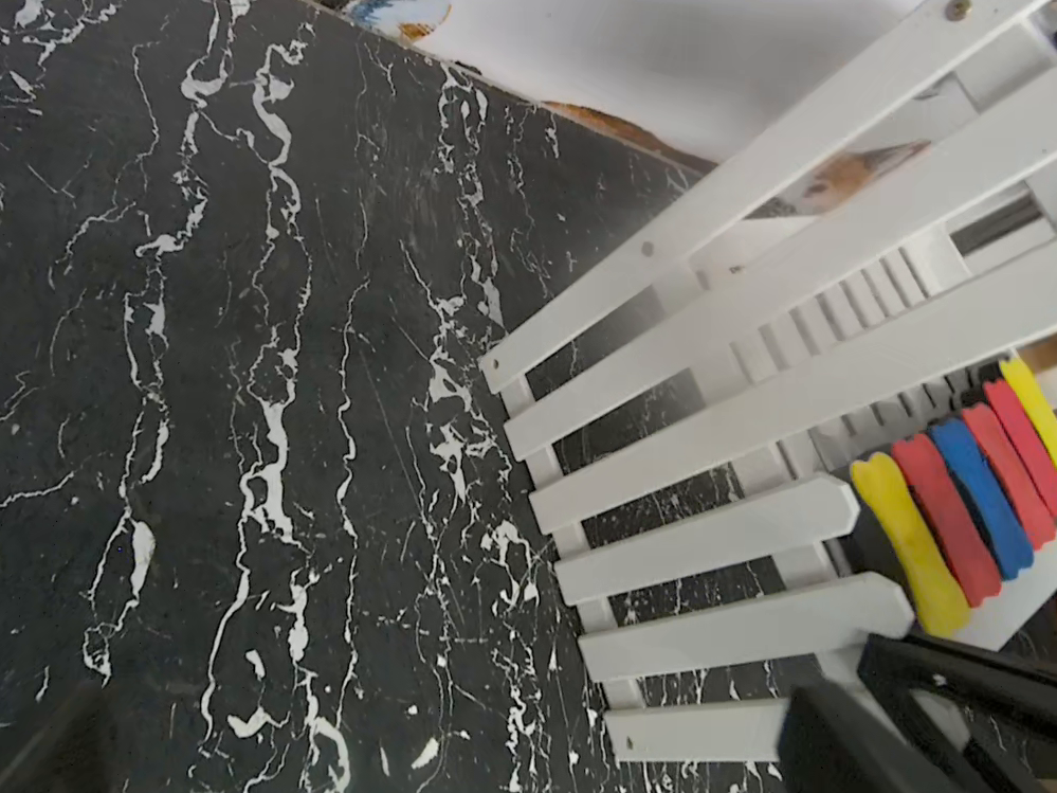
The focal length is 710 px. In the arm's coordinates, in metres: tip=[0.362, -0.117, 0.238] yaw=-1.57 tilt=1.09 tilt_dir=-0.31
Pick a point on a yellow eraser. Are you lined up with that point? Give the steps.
Yellow eraser: at (879, 480)
Going straight down, the gripper lands at: (146, 751)
Offset right in the image: about 0.256 m
Offset up in the image: about 0.094 m
Image right, in the arm's axes = (cos(yaw), sin(yaw)) = (cos(-1.57), sin(-1.57)) = (0.001, -1.000)
Image up, in the arm's axes = (-sin(yaw), cos(yaw)) = (1.000, 0.001)
Move = offset right * image right + offset up * image up = 0.256 * (0.001, -1.000) + 0.094 * (1.000, 0.001) = (0.094, -0.256) m
Goal = tip + move = (0.362, -0.117) + (0.094, -0.256) = (0.456, -0.373) m
Length of the move = sqrt(0.094^2 + (-0.256)^2) = 0.273 m
Lined up (within 0.02 m)? 0.273 >= 0.02, so no
